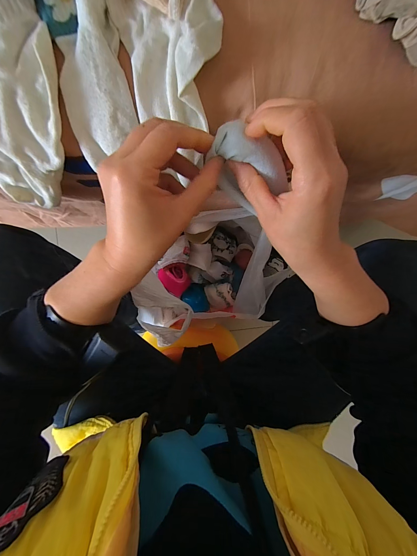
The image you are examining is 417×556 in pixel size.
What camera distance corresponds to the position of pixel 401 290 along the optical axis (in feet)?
0.93

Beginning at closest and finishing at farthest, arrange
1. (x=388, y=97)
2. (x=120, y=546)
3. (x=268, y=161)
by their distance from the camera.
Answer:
(x=120, y=546) → (x=268, y=161) → (x=388, y=97)

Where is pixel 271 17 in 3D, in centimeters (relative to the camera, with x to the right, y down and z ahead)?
(5.6, -23.0, 21.2)

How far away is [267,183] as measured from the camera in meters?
0.20

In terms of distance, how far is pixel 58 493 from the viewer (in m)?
0.15

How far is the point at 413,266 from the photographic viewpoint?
0.29 m

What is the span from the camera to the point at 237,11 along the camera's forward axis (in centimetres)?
20.7

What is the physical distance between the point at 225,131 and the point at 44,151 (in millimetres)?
183

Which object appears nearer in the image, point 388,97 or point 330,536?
point 330,536

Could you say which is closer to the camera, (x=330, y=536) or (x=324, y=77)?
(x=330, y=536)

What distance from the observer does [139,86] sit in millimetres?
215

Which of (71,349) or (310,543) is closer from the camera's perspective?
(310,543)

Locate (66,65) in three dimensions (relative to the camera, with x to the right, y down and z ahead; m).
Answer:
(-0.121, -0.181, 0.205)

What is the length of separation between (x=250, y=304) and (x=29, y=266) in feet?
1.42

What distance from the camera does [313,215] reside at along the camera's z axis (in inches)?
6.83

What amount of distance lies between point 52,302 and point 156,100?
213 mm

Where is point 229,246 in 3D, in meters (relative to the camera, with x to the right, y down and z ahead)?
(0.056, -0.085, 0.645)

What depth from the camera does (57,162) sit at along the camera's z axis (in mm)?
243

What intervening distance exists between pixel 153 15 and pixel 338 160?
194mm

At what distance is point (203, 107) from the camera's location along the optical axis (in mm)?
226

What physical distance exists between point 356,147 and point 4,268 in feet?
1.38

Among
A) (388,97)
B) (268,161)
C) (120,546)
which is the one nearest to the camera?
(120,546)

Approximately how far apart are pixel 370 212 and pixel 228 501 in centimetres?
45.2
